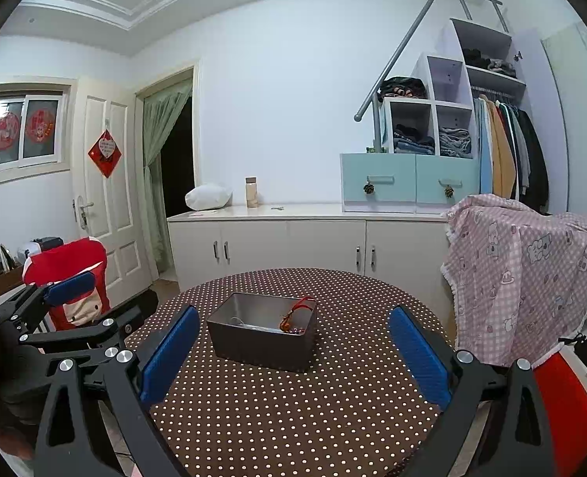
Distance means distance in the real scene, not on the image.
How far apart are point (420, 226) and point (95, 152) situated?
88.27 inches

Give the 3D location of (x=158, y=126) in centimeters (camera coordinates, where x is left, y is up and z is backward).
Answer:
(129.8, 107.4, -187.1)

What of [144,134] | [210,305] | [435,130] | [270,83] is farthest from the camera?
[144,134]

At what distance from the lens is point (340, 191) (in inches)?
59.28

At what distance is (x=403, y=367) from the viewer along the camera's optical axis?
0.270 metres

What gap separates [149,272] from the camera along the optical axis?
2134 millimetres

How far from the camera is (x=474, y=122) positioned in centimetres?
86.3

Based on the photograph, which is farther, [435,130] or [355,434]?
[435,130]

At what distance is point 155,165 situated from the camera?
2.226 metres

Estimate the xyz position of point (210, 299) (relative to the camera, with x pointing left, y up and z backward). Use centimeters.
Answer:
(18.3, -13.4, -50.0)

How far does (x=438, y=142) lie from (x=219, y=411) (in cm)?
127.8

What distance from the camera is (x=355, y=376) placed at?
0.272 m

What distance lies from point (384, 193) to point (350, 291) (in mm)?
740

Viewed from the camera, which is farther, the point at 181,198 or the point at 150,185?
the point at 181,198

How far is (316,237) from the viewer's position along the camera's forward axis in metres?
1.126

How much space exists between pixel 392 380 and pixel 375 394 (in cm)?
3.3

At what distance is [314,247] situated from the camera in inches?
44.84

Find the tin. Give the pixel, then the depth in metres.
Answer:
(263, 337), 0.283 metres
